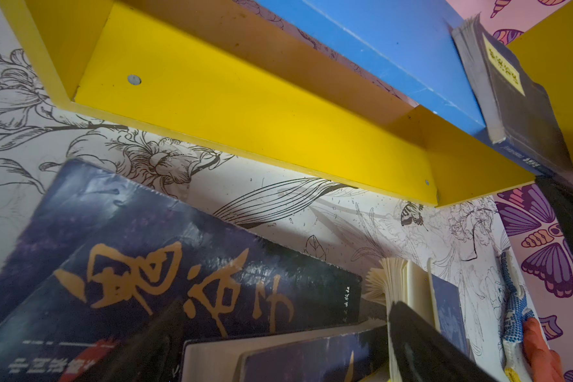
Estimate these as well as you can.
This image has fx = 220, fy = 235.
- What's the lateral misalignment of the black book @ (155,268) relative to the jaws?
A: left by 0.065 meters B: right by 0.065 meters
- A
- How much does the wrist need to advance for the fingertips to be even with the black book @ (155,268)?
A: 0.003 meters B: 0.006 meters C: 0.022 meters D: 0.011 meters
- C
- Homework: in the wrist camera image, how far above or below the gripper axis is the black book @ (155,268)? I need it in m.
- Up by 0.004 meters
